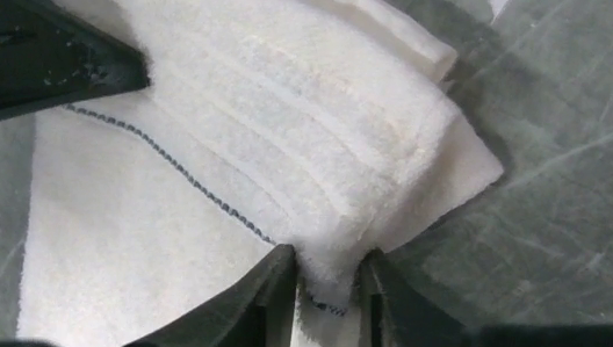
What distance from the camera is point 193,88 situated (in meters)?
0.172

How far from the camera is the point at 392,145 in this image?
0.128 metres

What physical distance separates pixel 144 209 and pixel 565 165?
0.150m

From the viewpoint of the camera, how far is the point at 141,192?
199 millimetres

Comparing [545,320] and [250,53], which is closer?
[545,320]

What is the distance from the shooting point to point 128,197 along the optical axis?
204 mm

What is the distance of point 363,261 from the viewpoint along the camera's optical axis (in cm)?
13.6

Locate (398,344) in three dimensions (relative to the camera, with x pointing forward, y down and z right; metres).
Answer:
(0.073, 0.025, 0.014)

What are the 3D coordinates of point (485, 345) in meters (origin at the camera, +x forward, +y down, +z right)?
(0.032, 0.012, 0.012)

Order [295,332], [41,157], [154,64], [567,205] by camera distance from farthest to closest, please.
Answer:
1. [41,157]
2. [154,64]
3. [295,332]
4. [567,205]

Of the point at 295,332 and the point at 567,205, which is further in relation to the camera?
the point at 295,332

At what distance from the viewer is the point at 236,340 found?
0.079m

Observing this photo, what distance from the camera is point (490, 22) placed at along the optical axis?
122 mm

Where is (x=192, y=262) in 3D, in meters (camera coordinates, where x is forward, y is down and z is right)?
(0.186, 0.033, -0.041)

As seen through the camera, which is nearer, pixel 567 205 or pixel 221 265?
pixel 567 205

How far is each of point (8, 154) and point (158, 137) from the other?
154 mm

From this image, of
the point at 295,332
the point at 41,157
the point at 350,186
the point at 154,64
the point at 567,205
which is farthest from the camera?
the point at 41,157

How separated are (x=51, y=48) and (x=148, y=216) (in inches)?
2.62

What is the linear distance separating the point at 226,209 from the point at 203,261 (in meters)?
0.025

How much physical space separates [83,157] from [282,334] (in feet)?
0.435

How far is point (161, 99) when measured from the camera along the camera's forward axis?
18.3 centimetres

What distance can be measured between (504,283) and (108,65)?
5.62 inches

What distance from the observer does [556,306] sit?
119 mm
